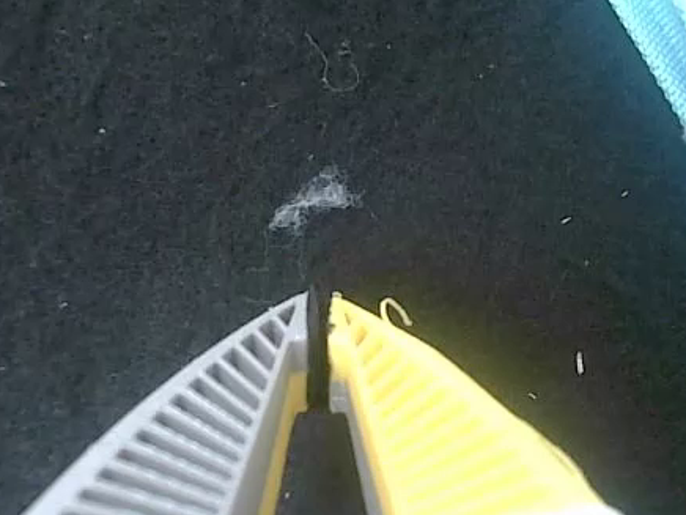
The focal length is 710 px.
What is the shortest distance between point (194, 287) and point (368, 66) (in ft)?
0.23

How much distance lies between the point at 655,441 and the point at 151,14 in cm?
16.7

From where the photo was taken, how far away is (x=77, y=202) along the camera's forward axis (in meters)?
0.18

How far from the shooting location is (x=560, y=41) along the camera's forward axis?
0.18 m

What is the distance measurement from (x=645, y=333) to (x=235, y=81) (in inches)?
4.82

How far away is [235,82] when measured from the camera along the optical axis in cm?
18.4

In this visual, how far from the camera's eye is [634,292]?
0.18 meters

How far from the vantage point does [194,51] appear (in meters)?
0.18

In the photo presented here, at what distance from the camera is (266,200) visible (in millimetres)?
181

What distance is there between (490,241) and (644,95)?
0.186ft

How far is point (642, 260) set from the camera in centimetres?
17.9

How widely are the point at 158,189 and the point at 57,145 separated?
0.03m

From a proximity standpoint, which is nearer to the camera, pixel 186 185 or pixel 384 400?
pixel 384 400

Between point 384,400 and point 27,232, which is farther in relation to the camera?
point 27,232

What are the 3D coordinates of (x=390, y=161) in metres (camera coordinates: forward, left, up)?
(0.182, -0.012, 0.025)

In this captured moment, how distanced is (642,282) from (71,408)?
143 mm

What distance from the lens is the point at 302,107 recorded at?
7.20 inches

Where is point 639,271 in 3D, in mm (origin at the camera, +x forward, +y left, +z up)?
(179, -76, -4)

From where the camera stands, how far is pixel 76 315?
7.07 inches

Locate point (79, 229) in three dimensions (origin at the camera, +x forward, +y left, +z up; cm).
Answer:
(18.1, 6.5, 0.7)

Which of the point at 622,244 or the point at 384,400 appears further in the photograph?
the point at 622,244
